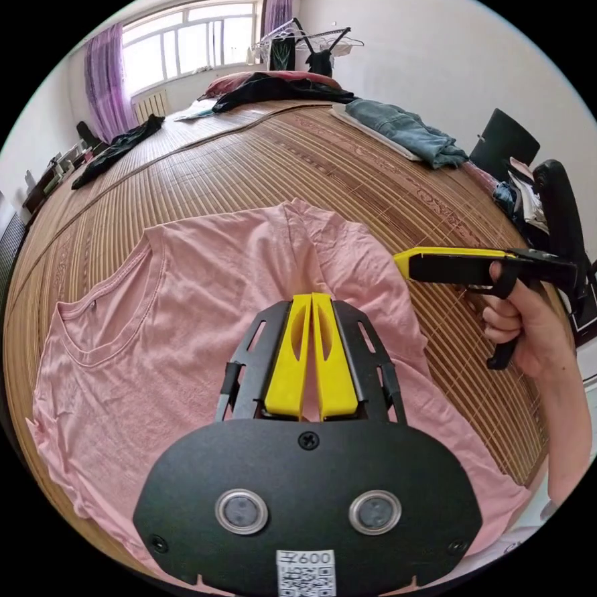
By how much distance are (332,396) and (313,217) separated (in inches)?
8.35

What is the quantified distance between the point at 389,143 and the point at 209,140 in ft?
1.583

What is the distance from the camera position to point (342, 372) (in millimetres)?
75

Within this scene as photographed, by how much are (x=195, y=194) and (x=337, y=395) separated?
1.105ft

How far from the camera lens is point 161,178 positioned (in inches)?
11.46

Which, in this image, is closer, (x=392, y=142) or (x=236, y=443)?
(x=236, y=443)

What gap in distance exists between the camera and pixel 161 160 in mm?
335

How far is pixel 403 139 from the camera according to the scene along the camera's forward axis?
0.347m

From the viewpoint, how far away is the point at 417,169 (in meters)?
0.334

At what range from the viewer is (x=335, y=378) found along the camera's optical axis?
0.073 metres

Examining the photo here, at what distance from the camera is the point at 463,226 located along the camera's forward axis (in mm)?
259

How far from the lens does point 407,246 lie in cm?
23.0

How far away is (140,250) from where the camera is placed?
20.5cm

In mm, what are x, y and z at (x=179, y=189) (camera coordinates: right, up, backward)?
(-215, 193, -268)

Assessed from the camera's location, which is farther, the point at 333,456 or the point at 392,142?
the point at 392,142

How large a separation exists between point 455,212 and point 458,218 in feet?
0.050

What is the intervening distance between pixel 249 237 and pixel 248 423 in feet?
0.669

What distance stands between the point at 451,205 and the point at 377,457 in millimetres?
448

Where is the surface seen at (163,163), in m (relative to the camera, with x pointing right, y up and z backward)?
(-0.337, 0.326, -0.324)

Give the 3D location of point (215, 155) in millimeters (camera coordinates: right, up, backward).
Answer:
(-186, 312, -323)

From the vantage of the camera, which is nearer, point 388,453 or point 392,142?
point 388,453
